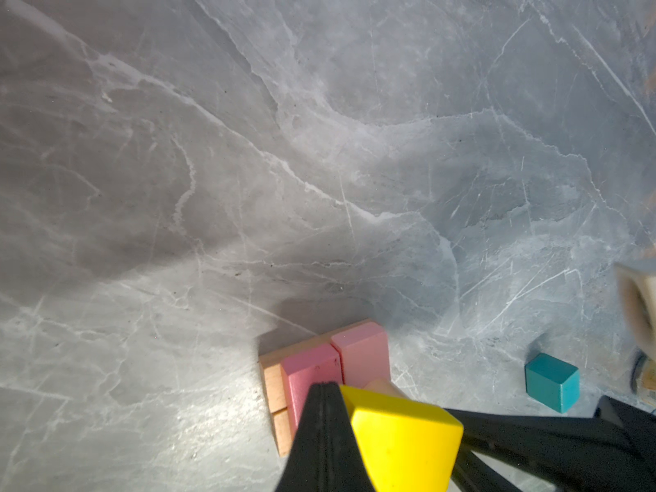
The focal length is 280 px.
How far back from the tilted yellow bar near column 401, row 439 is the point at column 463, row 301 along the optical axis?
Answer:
11.6 centimetres
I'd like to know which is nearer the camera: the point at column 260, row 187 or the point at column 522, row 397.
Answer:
the point at column 260, row 187
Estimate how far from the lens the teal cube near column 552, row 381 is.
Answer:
25.1 centimetres
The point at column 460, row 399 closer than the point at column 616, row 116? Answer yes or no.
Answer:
yes
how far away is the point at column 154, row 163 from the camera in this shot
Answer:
12.5 centimetres
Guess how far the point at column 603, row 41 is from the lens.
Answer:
26.8 centimetres
